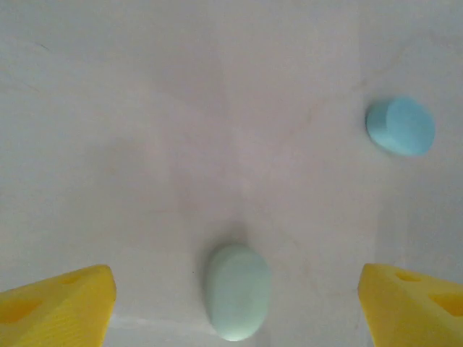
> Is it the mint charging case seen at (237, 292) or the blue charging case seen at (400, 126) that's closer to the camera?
the mint charging case
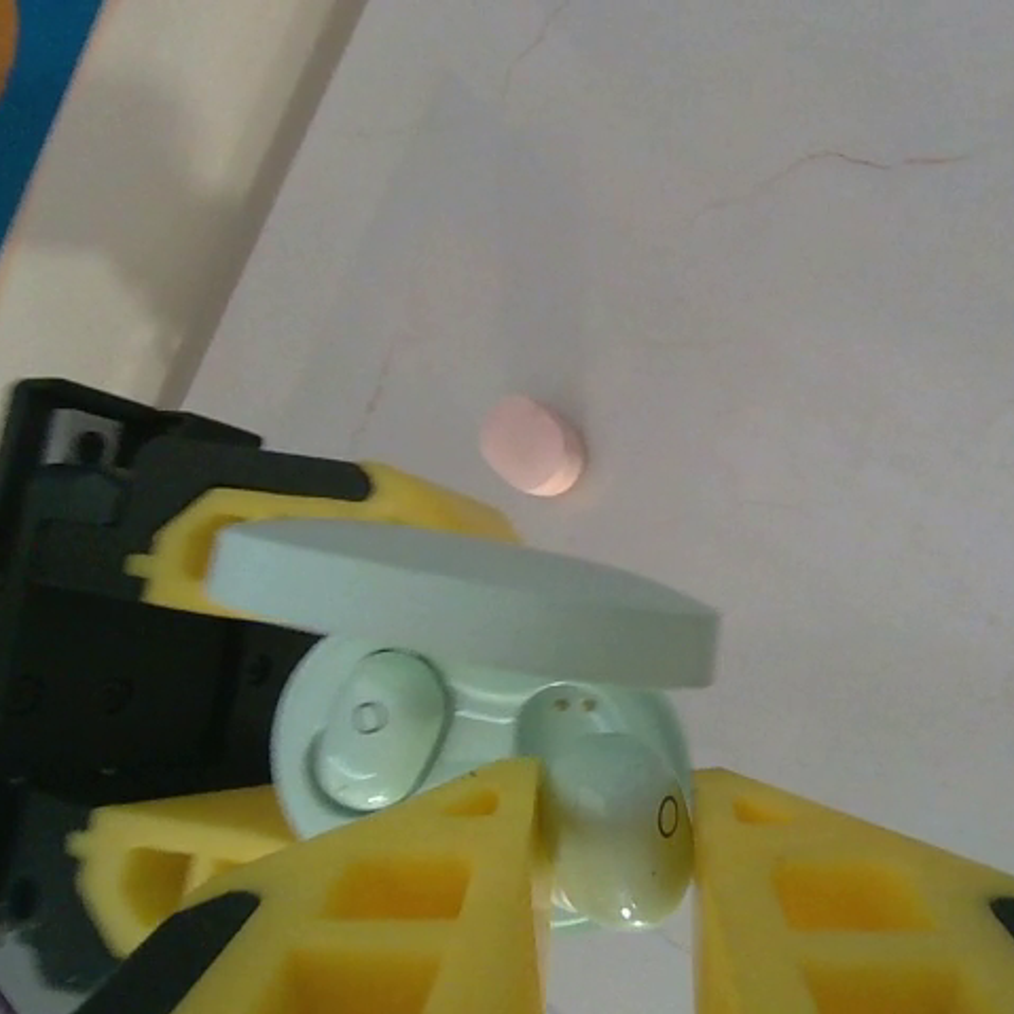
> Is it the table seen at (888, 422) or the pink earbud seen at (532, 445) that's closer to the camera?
the table
